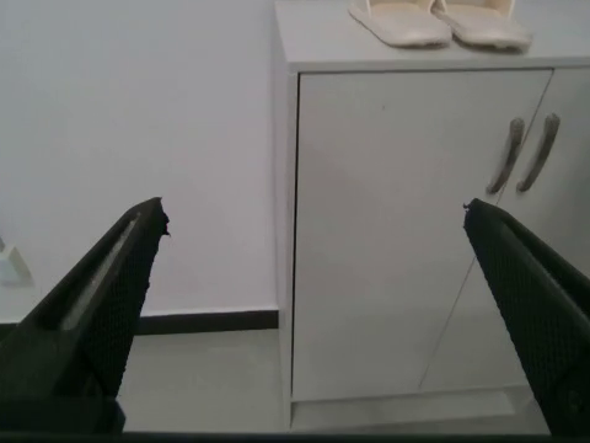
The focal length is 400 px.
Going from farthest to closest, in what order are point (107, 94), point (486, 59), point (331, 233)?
point (107, 94), point (331, 233), point (486, 59)

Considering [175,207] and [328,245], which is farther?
[175,207]

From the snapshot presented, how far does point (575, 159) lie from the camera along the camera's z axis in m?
0.43

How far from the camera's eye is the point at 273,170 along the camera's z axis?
678mm

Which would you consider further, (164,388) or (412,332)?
(164,388)

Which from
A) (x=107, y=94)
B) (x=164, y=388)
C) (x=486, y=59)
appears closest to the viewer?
(x=486, y=59)

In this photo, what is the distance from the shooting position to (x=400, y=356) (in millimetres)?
648

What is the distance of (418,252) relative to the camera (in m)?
0.49

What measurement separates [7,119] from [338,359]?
24.56 inches

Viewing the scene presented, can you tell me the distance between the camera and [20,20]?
52.0 centimetres

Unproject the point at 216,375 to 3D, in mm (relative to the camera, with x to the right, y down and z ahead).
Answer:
(-166, 327, 838)

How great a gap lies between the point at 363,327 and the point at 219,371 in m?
0.41

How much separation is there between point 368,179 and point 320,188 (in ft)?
0.16

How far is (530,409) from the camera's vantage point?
85.4 cm

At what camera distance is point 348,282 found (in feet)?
1.67

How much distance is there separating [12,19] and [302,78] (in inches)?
17.46

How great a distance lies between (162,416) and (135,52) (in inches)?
26.11

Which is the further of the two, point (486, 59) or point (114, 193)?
point (114, 193)

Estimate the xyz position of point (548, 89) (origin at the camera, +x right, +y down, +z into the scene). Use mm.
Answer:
(239, -124, 381)

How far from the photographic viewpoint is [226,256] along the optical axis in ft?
2.58

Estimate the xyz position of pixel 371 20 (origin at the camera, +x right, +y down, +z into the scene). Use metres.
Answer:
(0.076, -0.200, 0.402)

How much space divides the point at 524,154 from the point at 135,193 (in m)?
0.57

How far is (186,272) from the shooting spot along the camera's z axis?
2.626 feet
